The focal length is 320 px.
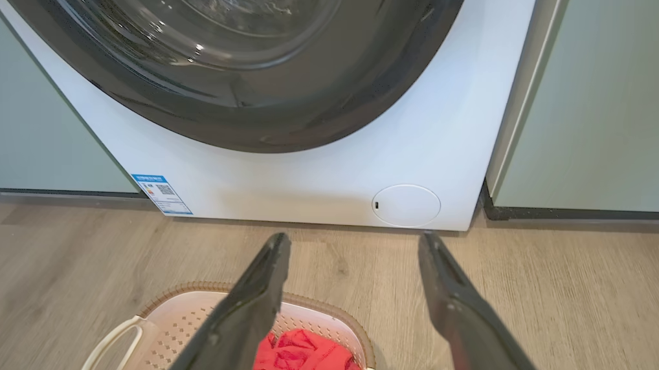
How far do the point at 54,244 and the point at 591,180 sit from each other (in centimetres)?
104.0

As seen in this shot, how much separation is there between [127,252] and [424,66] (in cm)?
67.2

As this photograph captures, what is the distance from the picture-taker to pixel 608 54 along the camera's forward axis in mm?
314

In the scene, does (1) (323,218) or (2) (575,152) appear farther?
(1) (323,218)

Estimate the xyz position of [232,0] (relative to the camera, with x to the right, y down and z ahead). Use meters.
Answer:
(-0.105, -0.198, 0.348)

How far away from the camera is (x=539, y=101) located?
14.43 inches

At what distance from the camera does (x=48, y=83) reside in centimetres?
47.0

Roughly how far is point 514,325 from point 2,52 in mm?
831

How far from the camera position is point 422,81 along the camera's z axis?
1.168 feet

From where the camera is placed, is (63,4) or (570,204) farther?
(570,204)

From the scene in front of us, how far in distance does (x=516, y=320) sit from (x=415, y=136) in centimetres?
32.7

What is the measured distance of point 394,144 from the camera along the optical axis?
43.0cm

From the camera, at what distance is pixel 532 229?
0.569 meters

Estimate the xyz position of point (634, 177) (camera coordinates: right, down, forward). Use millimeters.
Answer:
(441, -11, 425)

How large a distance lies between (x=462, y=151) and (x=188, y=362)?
1.383 feet

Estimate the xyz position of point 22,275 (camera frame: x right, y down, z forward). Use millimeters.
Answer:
(-637, 189, 669)

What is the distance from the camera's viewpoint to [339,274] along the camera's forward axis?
1.838 ft

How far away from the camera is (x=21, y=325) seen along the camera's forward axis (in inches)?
22.99

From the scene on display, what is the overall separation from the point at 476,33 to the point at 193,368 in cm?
35.5

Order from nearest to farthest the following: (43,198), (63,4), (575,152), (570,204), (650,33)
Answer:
(650,33), (63,4), (575,152), (570,204), (43,198)

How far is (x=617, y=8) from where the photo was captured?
0.284 meters

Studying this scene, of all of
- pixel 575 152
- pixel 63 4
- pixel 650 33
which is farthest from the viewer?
pixel 575 152
